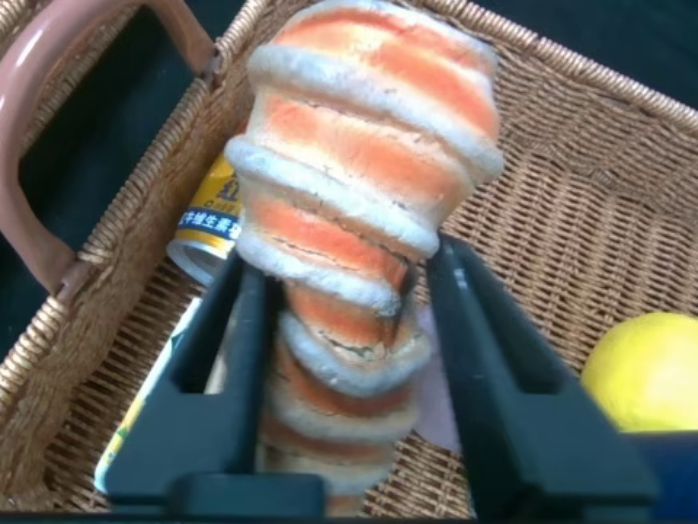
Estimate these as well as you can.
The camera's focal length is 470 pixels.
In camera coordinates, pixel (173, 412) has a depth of 7 centimeters.
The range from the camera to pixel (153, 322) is 22 centimeters.
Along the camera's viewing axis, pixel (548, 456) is 7 centimeters out.
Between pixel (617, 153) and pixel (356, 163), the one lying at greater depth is pixel (617, 153).
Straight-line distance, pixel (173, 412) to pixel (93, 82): 25 centimeters.
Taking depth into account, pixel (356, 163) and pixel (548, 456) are 6 centimeters apart.
